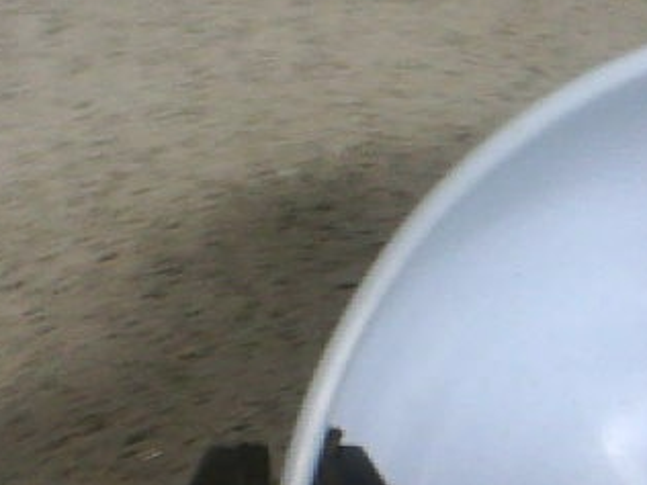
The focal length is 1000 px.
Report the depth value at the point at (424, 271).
5.5 inches.
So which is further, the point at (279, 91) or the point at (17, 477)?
the point at (279, 91)
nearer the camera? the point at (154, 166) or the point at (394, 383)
Going with the point at (394, 383).
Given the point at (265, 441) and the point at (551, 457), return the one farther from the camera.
The point at (265, 441), I'd say.
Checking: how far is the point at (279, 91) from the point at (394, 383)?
Straight line: 6.0 inches.
